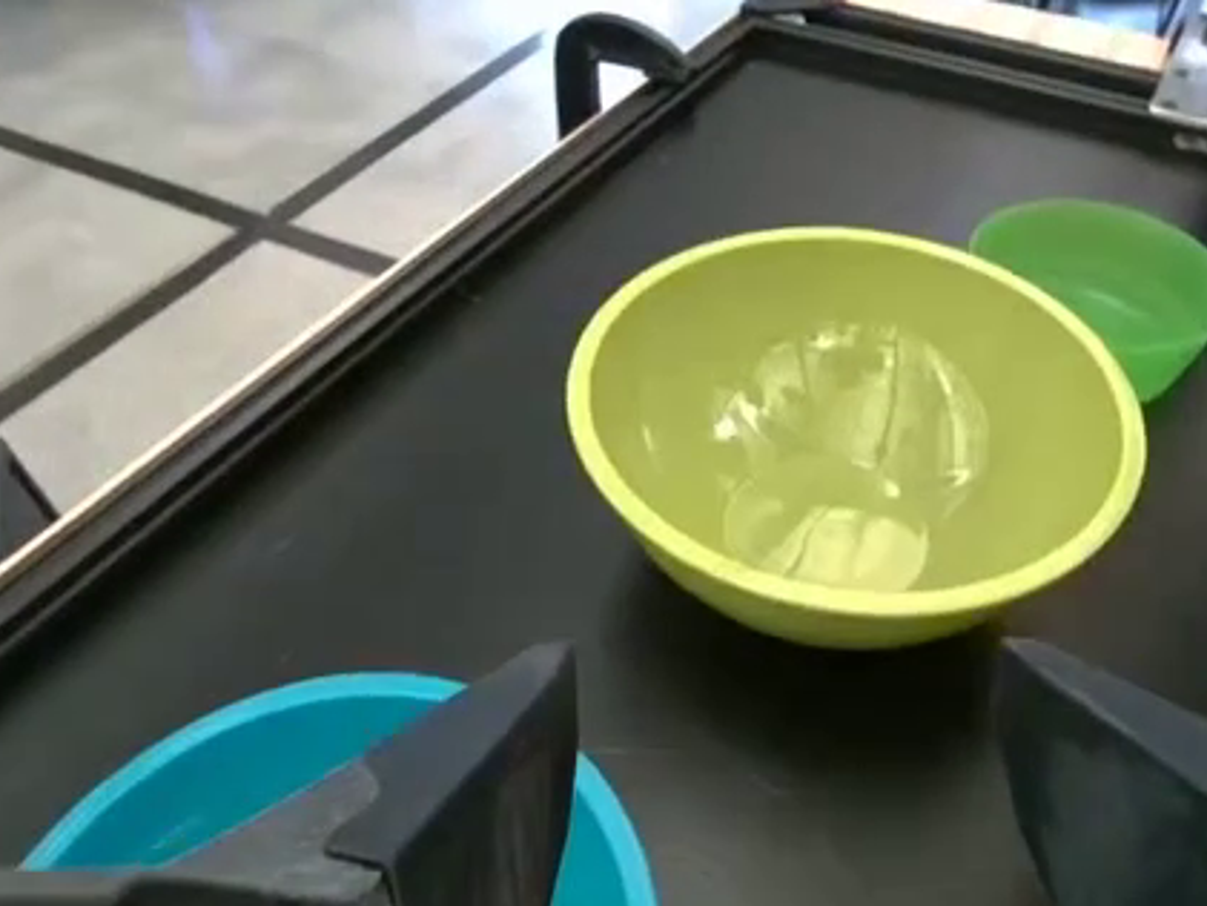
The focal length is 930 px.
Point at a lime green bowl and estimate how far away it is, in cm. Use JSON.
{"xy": [858, 431], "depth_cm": 39.5}
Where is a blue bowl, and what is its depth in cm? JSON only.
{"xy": [204, 781], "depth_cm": 24.9}
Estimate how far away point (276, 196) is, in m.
2.111
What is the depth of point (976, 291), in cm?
37.5
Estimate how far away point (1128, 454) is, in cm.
30.4
